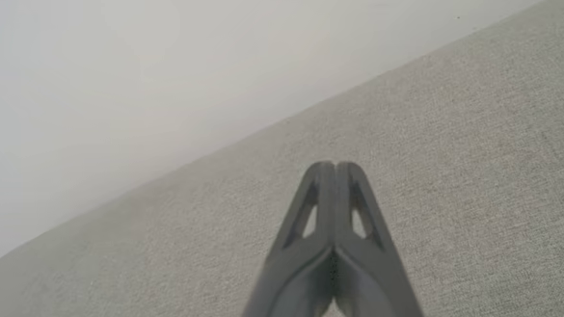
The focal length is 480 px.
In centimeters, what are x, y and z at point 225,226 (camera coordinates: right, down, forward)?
(-4.5, 5.3, 39.4)

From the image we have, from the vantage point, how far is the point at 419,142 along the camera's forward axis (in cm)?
32.9

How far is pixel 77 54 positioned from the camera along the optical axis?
2.134 ft

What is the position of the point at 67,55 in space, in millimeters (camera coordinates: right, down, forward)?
(-290, -140, 652)

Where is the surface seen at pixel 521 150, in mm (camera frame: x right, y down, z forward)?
(142, -4, 272)

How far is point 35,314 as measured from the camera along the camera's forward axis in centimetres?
48.5

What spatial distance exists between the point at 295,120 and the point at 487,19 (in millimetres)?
308

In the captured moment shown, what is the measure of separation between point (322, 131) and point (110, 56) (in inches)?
14.50

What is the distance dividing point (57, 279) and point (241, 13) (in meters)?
0.365

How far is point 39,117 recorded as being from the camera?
70.5 cm

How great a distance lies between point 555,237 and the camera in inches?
8.85

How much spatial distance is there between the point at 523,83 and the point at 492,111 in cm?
3.2

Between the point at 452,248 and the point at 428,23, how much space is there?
41.9 cm

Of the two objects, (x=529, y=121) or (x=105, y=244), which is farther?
(x=105, y=244)

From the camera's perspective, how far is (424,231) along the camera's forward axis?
0.272 meters

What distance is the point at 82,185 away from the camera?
0.770 m

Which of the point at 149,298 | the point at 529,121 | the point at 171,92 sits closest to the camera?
the point at 529,121

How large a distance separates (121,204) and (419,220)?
0.396 m

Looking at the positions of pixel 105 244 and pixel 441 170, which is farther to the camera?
pixel 105 244

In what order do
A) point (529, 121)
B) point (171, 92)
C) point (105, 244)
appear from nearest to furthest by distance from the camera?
point (529, 121)
point (105, 244)
point (171, 92)

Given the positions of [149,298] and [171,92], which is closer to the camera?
[149,298]

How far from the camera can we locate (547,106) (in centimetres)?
28.5

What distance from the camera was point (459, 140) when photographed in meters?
0.307
